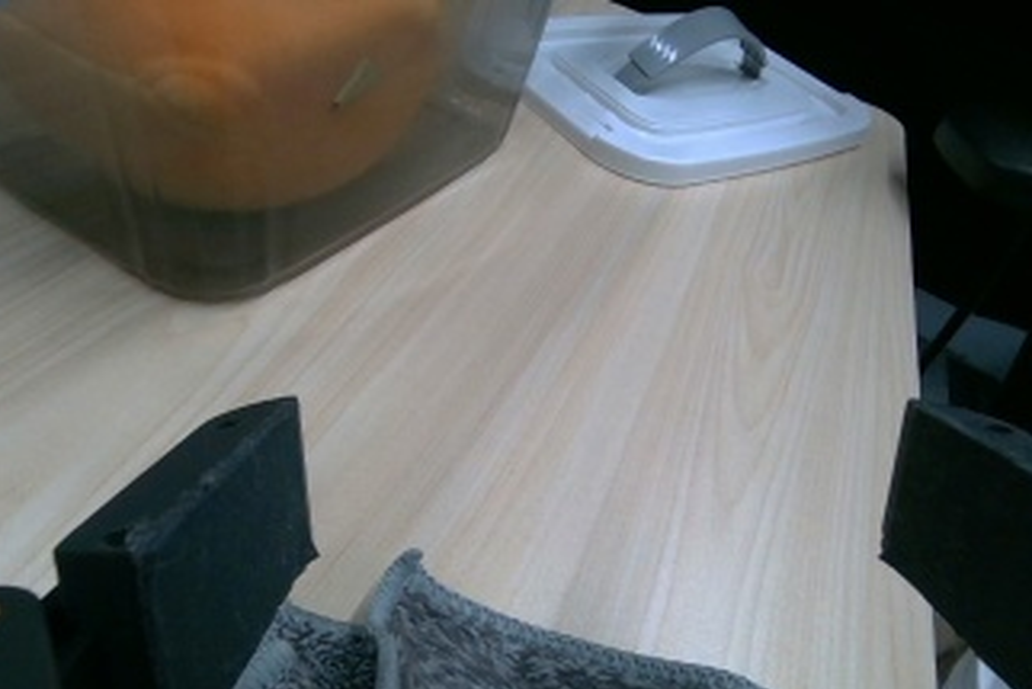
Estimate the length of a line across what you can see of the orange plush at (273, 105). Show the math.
Actual span ≈ 12.0 cm
Edge pixels: (24, 105), (421, 105)
Span in the image = 421 - 24 = 397 px
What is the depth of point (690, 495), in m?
0.220
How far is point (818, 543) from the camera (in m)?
0.219
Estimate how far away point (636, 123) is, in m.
0.365
